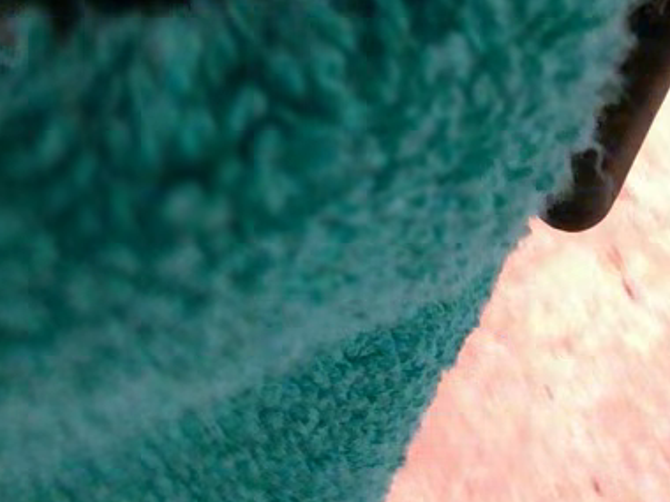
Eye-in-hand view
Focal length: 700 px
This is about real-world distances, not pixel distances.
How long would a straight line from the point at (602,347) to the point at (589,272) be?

around 0.056 meters

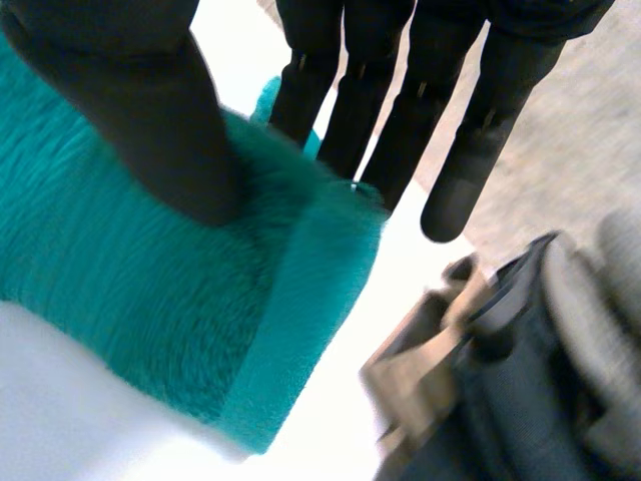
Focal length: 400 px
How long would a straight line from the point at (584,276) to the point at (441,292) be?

around 0.115 meters

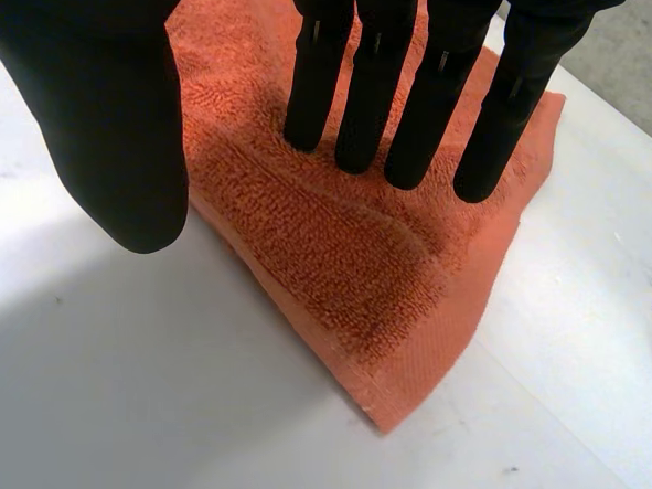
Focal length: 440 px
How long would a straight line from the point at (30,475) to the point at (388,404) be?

around 0.088 meters

